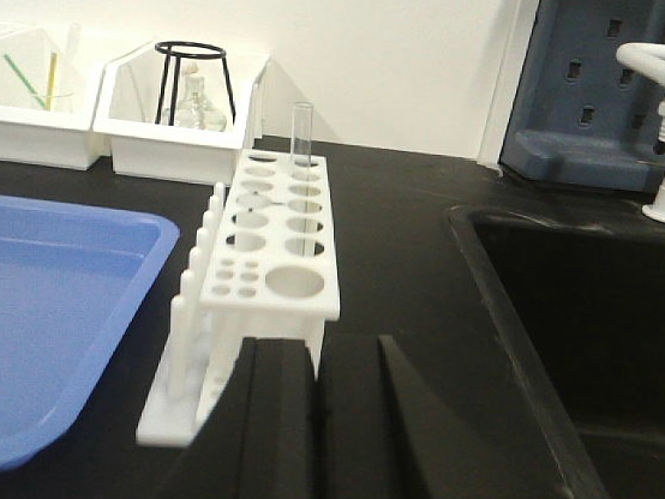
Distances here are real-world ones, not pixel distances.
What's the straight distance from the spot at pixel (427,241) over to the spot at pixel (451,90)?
310 millimeters
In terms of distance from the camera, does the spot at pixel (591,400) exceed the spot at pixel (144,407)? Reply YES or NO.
YES
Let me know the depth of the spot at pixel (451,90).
807 millimeters
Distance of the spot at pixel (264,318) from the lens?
303 millimeters
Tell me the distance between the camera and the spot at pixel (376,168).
763 millimeters
